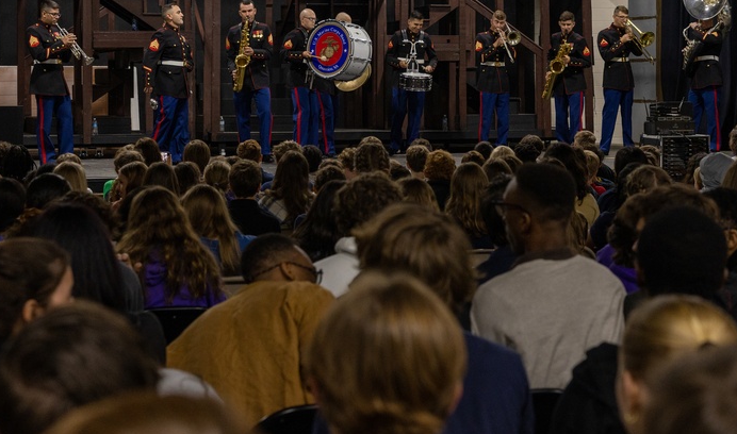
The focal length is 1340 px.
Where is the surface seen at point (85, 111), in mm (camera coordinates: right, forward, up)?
(-2952, 13882, 1106)

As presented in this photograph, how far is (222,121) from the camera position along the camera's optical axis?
50.6ft

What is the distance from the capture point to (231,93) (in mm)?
16109

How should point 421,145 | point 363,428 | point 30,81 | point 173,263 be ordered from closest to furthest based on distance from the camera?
point 363,428
point 173,263
point 421,145
point 30,81

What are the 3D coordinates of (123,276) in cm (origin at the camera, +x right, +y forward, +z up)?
(-66, 357, -16)

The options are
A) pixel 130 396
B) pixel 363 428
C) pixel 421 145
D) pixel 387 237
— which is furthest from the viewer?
pixel 421 145

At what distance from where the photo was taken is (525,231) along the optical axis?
3.50 meters

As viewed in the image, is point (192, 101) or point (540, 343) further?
point (192, 101)

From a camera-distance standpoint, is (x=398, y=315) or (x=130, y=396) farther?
(x=398, y=315)

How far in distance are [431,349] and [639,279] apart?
1.54 meters

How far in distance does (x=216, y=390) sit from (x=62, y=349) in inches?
59.8

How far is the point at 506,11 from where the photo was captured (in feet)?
56.3

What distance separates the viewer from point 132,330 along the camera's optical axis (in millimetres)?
1709

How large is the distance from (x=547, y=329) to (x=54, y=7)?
10078 mm

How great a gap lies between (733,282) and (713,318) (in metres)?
1.54

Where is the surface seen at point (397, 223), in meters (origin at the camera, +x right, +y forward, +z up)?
(0.06, 2.72, -0.01)

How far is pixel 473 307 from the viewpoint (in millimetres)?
3189

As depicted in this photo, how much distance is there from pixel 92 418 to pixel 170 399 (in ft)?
0.18

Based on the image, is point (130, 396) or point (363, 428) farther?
point (363, 428)

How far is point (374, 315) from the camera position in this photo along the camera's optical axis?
1705 mm

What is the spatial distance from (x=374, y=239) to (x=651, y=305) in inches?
35.5

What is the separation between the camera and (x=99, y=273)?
305 centimetres

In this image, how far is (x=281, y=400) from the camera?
10.2 feet
